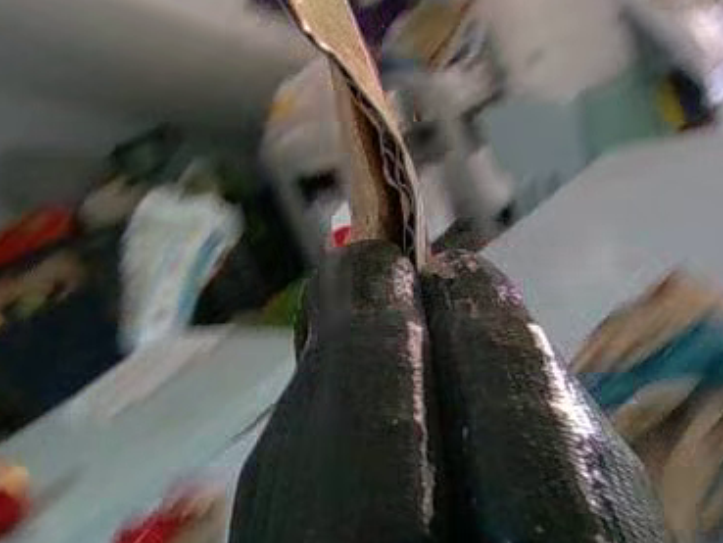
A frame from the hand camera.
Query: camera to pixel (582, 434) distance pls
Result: I'd estimate 6.4cm.
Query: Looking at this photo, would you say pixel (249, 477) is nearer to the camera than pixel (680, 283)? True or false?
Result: True.
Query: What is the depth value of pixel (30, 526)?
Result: It's roughly 107.0cm from the lens.
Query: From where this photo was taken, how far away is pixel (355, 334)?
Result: It's 7.2cm away.
